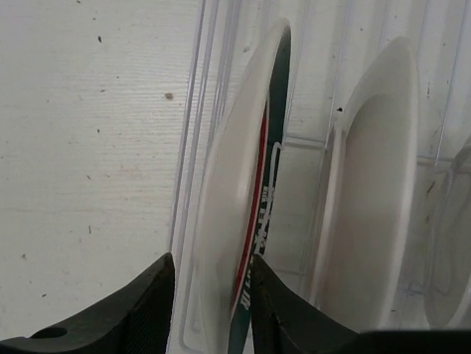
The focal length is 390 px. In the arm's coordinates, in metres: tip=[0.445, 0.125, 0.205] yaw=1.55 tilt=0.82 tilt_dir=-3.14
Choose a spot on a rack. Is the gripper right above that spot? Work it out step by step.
Rack: pixel (207, 75)
Spot straight below the gripper: (211, 264)
Gap right in the image ~ -0.017 m
Gap up in the image ~ 0.126 m
Image right, in the arm's axes = (cos(yaw), sin(yaw)) = (cos(1.55), sin(1.55)) = (0.021, 1.000)
Image up, in the arm's axes = (-sin(yaw), cos(yaw)) = (-1.000, 0.021)
Move = gap right * image right + gap up * image up = -0.017 * (0.021, 1.000) + 0.126 * (-1.000, 0.021) = (-0.126, -0.014) m
New position = tip + move = (0.445, 0.125) + (-0.126, -0.014) = (0.319, 0.111) m
Distance to move = sqrt((-0.126)**2 + (-0.014)**2) = 0.127 m
Lined up (within 0.02 m)? 0.127 >= 0.02, so no
